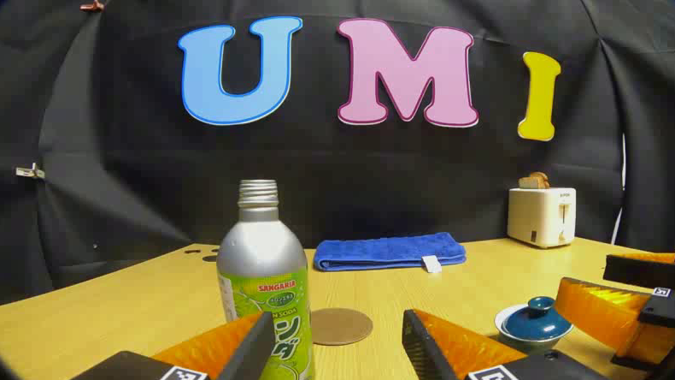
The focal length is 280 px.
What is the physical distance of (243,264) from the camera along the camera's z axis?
0.157 m

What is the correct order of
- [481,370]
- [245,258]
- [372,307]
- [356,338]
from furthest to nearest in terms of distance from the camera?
1. [372,307]
2. [356,338]
3. [245,258]
4. [481,370]

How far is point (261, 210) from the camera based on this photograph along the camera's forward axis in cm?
17.4

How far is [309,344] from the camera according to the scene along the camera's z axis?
0.183 m

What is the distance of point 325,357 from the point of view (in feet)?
0.810

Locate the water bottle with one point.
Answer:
(267, 295)

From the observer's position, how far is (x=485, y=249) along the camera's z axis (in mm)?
648

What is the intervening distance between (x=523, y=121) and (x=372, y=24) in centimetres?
51.4

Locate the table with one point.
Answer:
(90, 311)

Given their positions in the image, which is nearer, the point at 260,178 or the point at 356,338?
the point at 356,338

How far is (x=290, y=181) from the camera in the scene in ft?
2.202

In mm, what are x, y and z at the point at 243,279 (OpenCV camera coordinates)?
(-58, 63, 155)

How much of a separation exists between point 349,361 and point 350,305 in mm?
154

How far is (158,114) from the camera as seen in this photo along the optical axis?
1.947ft

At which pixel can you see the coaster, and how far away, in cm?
(340, 325), 31.9 cm

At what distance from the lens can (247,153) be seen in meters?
0.645

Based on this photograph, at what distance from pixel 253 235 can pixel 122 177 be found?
73.6cm

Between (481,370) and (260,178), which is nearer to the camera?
(481,370)

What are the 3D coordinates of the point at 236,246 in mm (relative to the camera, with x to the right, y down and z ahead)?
(-65, 41, 163)

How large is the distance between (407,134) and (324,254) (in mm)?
386
